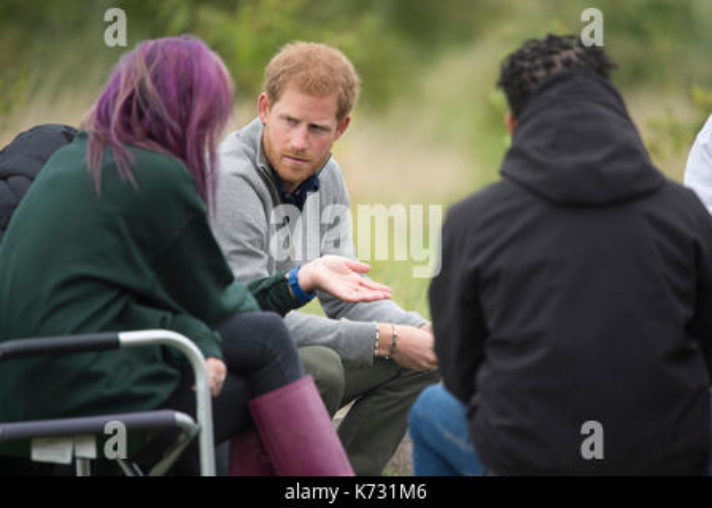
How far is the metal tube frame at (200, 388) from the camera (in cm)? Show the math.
Endpoints: (166, 330), (201, 475)
Real size ≈ 33.3 cm
Apparent size = sqrt((201 - 166)^2 + (475 - 330)^2) = 149 px
Focal length ≈ 2200 px
Depth = focal length * real size / apparent size = 2200 * 33.3 / 149 = 491.7 cm
